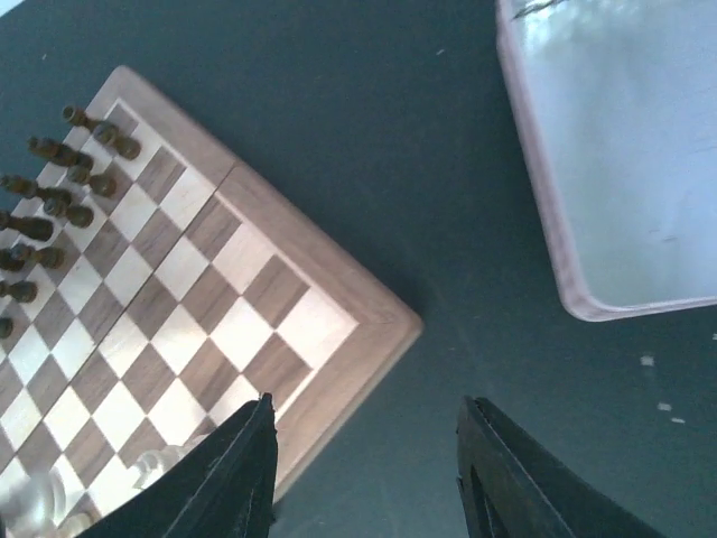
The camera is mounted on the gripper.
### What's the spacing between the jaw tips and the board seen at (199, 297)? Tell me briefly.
About 0.185 m.

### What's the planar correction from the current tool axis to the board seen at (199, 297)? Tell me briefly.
Move 0.095 m to the left and 0.054 m down.

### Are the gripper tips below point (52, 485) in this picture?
No.

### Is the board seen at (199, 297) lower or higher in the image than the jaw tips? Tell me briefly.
The board seen at (199, 297) is higher in the image.

